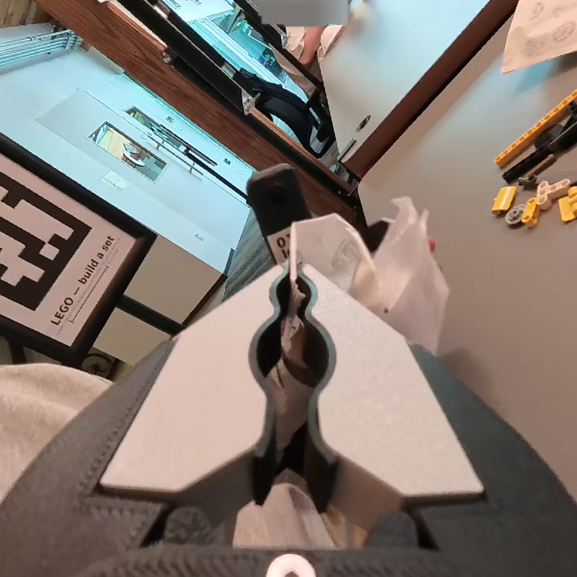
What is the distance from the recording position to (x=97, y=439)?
71mm

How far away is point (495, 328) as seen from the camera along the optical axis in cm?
29.3

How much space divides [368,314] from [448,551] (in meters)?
0.058

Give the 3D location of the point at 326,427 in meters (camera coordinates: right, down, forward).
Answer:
(0.007, 0.026, 0.073)

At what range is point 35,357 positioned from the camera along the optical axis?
109.88 inches

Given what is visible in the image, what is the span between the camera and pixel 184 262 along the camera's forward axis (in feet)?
14.217

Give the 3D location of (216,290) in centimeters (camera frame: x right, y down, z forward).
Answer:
(-78.9, 3.5, 455.2)

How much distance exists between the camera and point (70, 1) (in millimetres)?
1550

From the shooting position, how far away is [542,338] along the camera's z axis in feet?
0.848

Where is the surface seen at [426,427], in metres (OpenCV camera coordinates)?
(0.026, 0.026, 0.073)

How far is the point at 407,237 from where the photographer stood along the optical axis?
18.1 centimetres

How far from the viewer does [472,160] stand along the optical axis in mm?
436

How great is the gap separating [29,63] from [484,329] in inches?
230.64

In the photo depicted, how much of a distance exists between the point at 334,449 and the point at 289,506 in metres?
0.287

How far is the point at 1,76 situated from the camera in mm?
4223
